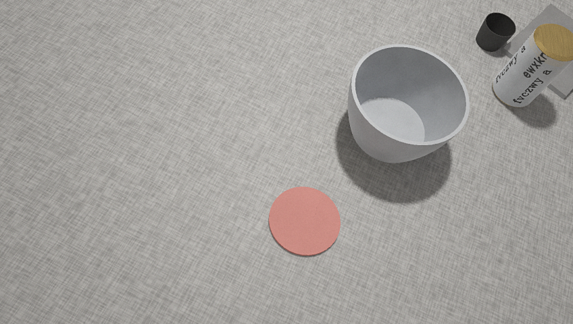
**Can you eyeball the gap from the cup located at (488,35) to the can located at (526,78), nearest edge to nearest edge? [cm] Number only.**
4.2

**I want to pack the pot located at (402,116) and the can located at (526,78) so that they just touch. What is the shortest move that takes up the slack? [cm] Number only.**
11.6

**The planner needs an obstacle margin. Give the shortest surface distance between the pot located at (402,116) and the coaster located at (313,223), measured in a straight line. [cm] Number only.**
8.5

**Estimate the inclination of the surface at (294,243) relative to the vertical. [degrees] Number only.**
90

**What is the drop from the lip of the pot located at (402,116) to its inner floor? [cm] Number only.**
8.9

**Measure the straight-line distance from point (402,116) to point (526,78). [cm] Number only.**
18.3

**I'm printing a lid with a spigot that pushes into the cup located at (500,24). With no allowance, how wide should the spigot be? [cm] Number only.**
4.9

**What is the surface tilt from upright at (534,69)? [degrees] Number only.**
0

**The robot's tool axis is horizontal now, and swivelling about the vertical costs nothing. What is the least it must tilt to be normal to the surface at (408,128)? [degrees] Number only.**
90

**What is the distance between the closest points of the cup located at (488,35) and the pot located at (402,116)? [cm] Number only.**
16.6

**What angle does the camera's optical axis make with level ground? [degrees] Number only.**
62

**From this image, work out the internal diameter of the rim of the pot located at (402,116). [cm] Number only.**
14.7

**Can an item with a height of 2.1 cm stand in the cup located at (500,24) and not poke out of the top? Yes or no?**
yes

